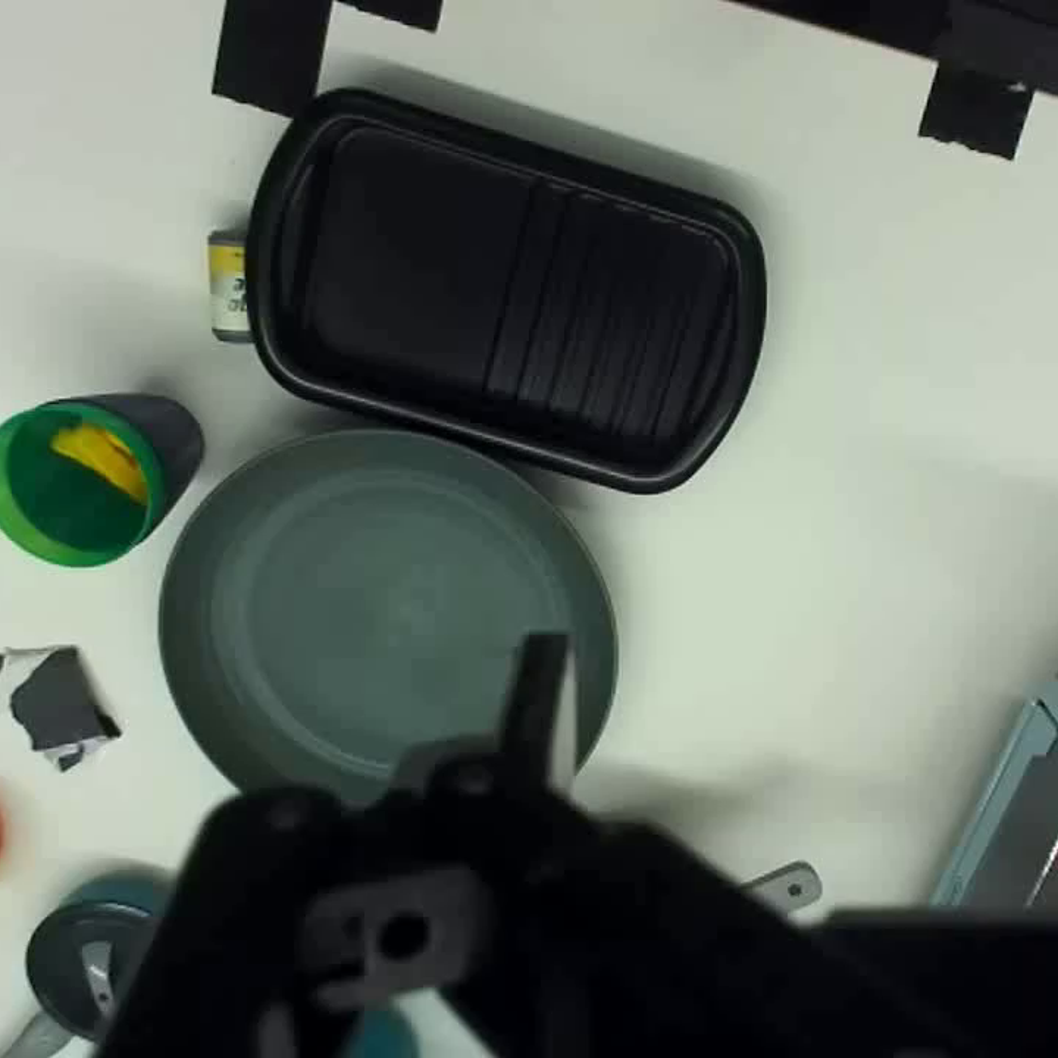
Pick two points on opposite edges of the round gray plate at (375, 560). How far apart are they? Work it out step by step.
Real size ≈ 24.9 cm
Opposite edges: (161, 656), (595, 568)
Size in the image = √((595 - 161)² + (656 - 568)²) = 443 px
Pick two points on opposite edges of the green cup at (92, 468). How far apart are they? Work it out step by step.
Real size ≈ 8.3 cm
Opposite edges: (85, 396), (102, 563)
Size in the image = √((102 - 85)² + (563 - 396)²) = 168 px
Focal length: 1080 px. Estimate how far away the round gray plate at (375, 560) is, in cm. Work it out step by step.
Depth = focal length · real size / size in the image = 1080 · 24.9 / 443 = 60.7 cm
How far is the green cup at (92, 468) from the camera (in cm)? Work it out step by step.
Depth = focal length · real size / size in the image = 1080 · 8.3 / 168 = 53.4 cm
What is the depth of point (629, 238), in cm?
55.4
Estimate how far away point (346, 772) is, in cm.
64.3
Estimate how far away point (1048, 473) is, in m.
0.60
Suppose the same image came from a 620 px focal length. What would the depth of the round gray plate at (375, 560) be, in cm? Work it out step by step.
Depth = focal length · real size / size in the image = 620 · 24.9 / 443 = 34.8 cm
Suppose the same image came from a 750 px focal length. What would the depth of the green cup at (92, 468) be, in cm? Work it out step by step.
Depth = focal length · real size / size in the image = 750 · 8.3 / 168 = 37.1 cm
